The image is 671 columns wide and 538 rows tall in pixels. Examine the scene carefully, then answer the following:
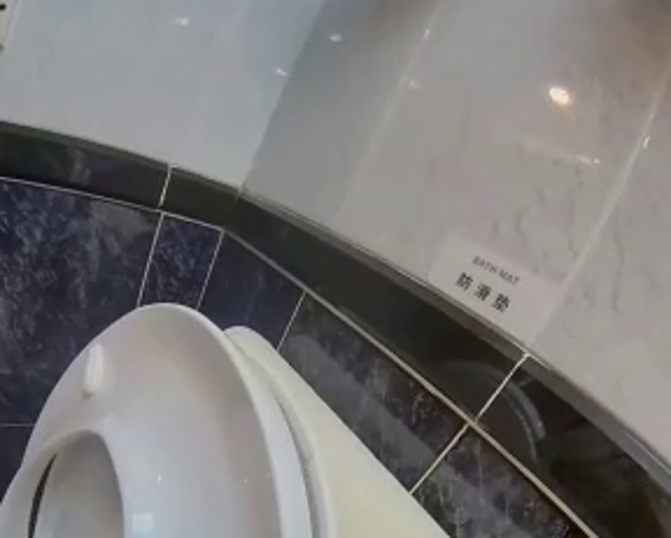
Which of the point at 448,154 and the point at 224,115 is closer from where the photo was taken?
the point at 448,154

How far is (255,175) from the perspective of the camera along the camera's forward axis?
54.0 cm

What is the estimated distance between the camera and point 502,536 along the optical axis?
20.5 centimetres

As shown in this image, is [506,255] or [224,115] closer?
[506,255]

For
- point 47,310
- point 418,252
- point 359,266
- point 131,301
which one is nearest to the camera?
point 418,252

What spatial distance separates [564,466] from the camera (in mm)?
197

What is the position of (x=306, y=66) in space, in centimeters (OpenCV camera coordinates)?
(-3.4, -29.3, 50.9)

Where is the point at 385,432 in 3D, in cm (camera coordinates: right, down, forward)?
(5.0, 14.5, 29.7)

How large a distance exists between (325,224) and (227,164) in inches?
8.54

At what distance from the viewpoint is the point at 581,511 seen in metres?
0.179

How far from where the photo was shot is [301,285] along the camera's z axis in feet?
1.368

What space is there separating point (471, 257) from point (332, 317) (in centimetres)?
15.4

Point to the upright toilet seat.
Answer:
(194, 432)

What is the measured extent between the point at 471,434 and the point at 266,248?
1.120 ft

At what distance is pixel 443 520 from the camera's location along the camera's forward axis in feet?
0.775

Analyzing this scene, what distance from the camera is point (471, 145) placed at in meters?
0.314

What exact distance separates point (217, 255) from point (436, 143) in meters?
0.378

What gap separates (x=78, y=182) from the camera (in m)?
0.398
